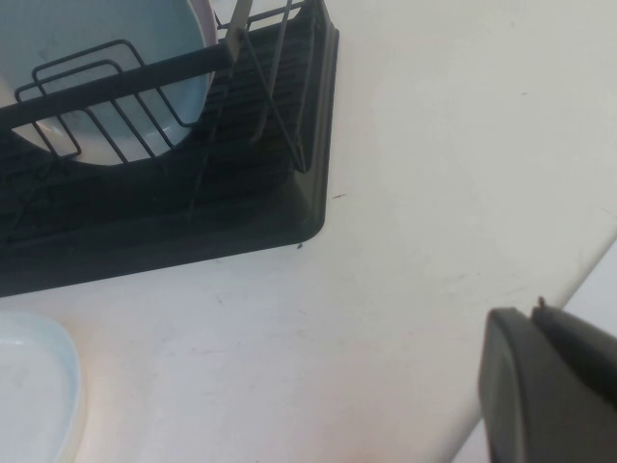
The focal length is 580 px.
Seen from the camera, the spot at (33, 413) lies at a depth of 32.5 cm.
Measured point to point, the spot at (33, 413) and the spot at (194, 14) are 27.4 cm apart.
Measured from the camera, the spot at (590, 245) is 29.6 cm away.
